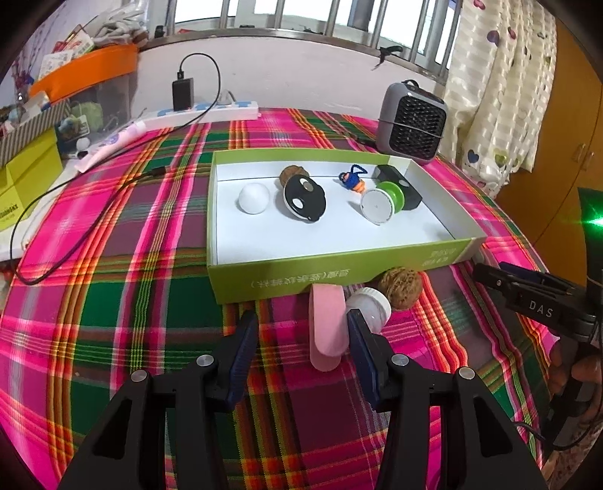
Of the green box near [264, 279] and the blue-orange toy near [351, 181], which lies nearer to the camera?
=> the green box
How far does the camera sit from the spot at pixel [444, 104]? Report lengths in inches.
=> 10 in
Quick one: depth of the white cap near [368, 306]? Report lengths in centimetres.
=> 12 cm
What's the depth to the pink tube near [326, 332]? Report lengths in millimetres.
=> 110 mm
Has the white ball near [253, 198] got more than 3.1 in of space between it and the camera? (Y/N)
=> Y
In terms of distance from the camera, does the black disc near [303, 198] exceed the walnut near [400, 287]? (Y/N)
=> Y
